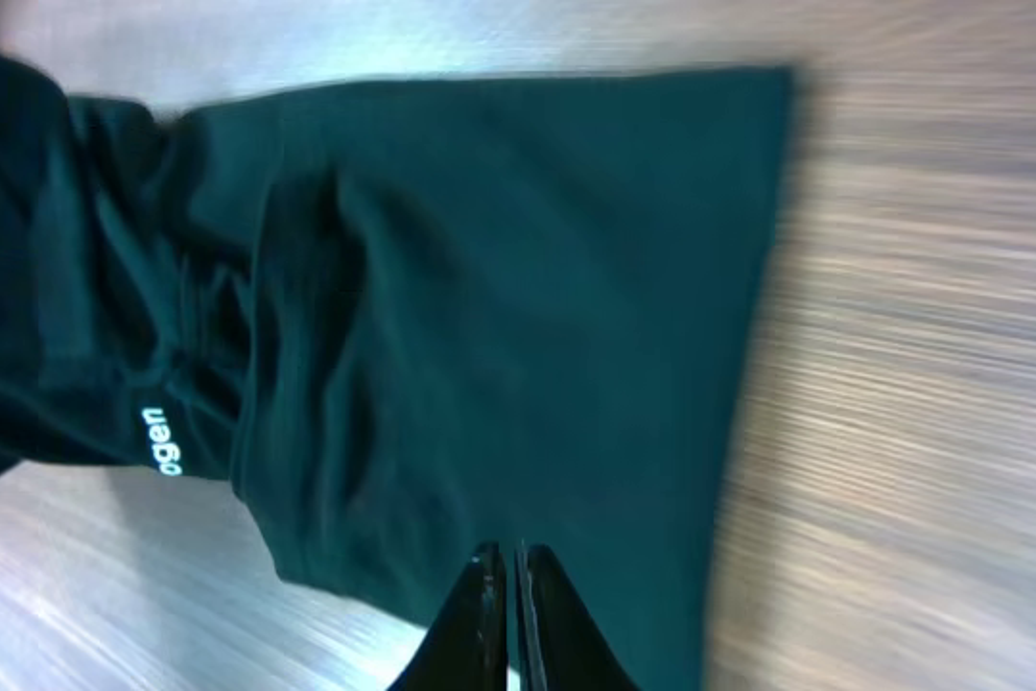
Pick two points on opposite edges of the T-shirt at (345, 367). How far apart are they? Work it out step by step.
Real size ~ 20.5 cm
Edge pixels: (338, 592), (354, 85)
Size in the image = sqrt((354 - 338)**2 + (592 - 85)**2) = 507 px
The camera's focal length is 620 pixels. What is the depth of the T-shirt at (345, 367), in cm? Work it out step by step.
Depth = focal length * real size / size in the image = 620 * 20.5 / 507 = 25.1 cm
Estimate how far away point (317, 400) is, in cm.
25.3
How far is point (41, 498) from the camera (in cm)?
37.1
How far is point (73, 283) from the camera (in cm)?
26.5
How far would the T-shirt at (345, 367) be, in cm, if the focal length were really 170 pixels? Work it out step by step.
Depth = focal length * real size / size in the image = 170 * 20.5 / 507 = 6.9 cm
